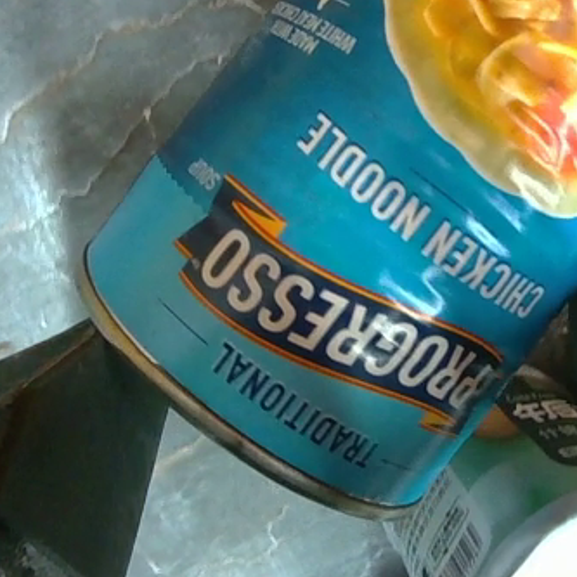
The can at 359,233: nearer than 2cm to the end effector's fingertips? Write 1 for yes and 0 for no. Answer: 0
